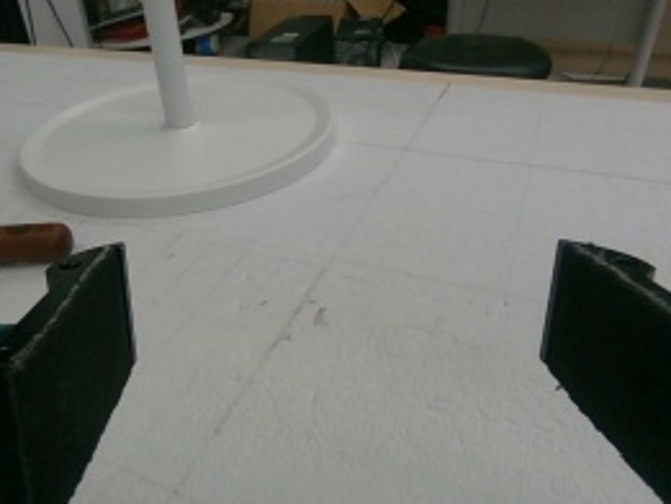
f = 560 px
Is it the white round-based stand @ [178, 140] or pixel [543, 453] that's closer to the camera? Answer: pixel [543, 453]
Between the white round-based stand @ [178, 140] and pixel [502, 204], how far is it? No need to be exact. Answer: 198 millimeters
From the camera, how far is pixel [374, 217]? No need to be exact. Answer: 288 millimeters
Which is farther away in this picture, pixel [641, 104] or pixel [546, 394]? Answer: pixel [641, 104]
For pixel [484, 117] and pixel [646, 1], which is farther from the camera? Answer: pixel [646, 1]
